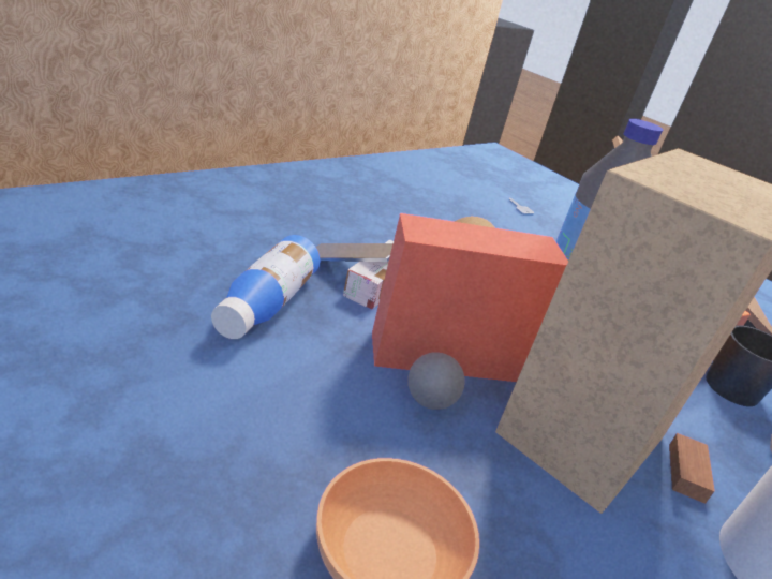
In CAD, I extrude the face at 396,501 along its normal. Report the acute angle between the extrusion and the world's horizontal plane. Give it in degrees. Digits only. 58
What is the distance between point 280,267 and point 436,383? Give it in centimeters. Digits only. 16.8
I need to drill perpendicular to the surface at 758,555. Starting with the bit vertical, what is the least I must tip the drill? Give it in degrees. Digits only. 90
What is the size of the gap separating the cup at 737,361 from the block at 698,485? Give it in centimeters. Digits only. 10.1
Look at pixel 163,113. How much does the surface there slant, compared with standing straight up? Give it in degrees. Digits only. 0
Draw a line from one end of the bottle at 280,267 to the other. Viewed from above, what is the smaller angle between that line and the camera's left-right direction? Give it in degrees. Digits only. 72
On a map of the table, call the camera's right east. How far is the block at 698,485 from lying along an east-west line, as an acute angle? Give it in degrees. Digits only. 69
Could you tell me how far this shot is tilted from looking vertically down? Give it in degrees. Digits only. 58
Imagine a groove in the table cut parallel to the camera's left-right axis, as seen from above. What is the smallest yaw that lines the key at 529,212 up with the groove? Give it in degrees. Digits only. 66
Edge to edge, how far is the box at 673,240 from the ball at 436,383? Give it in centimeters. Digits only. 3.3
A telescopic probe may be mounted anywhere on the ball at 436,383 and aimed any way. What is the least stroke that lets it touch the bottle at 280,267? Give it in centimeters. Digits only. 12.1
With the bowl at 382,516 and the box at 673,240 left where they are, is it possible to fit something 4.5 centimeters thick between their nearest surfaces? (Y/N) Y
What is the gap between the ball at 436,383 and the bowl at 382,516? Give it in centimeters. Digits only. 6.8
